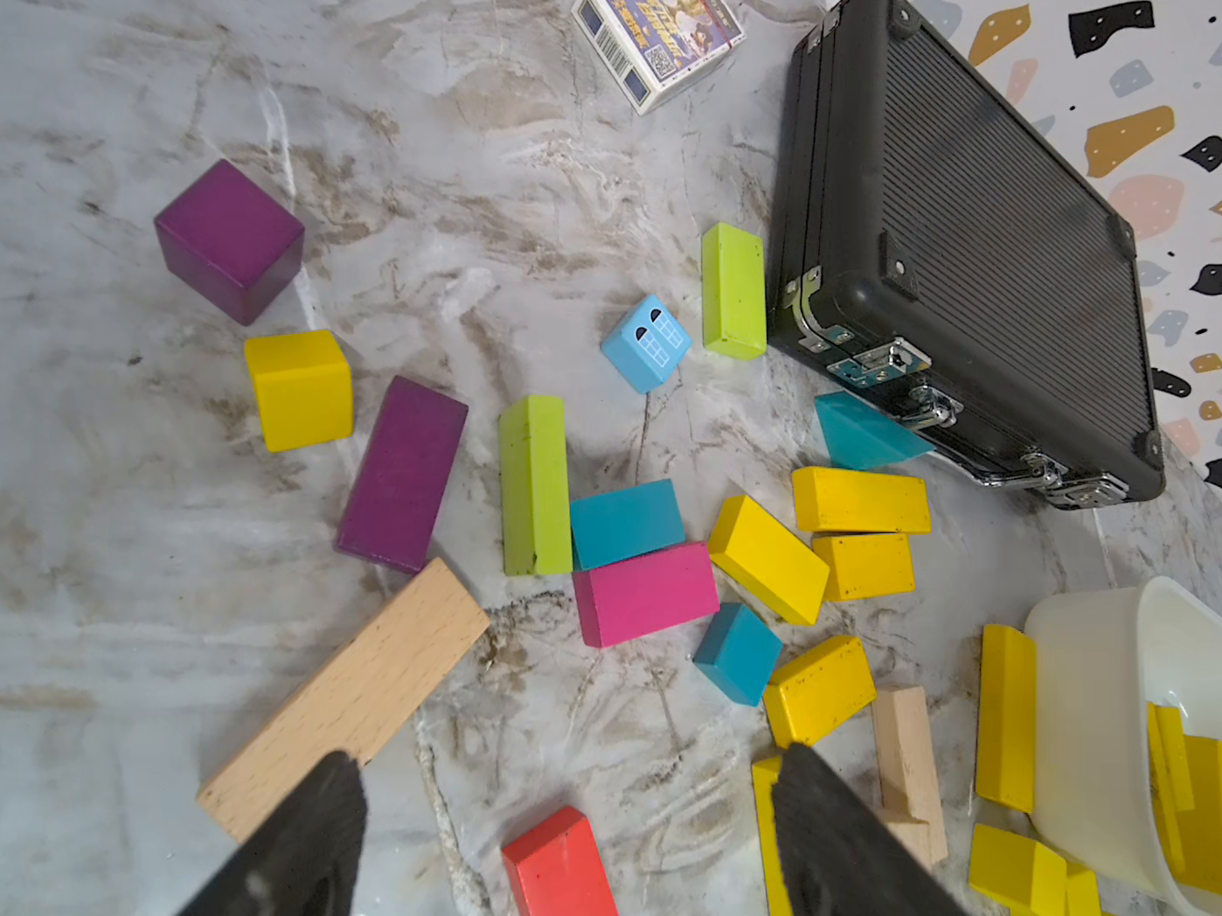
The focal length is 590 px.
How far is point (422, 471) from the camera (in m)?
0.203
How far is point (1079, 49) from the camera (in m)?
0.408
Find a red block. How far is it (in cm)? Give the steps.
Pixel: (559, 878)
Opposite edges: (515, 901), (605, 872)
Size in the image = √((605 - 515)² + (901 - 872)²) = 95 px
Real size ≈ 3.2 cm
Distance from the camera = focal length · real size / size in the image = 590 · 3.2 / 95 = 19.9 cm
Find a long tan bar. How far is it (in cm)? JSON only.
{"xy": [358, 695], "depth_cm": 18.1}
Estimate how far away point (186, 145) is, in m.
0.202
